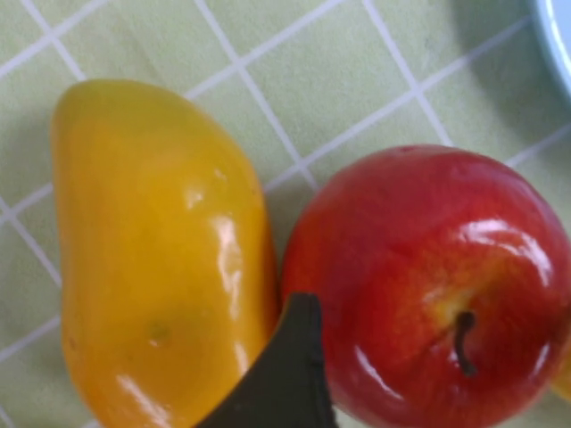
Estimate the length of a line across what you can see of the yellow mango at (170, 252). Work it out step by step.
Actual size ≈ 5.9 cm
Edge pixels: (62, 258), (272, 247)
Size in the image = √((272 - 62)² + (258 - 247)²) = 210 px
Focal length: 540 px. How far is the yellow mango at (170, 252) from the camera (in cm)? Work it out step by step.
Depth = focal length · actual size / size in the image = 540 · 5.9 / 210 = 15.2 cm
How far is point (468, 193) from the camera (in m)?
0.132
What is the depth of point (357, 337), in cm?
13.2
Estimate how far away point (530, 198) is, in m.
0.136
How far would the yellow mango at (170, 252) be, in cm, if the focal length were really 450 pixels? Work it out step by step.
Depth = focal length · actual size / size in the image = 450 · 5.9 / 210 = 12.6 cm
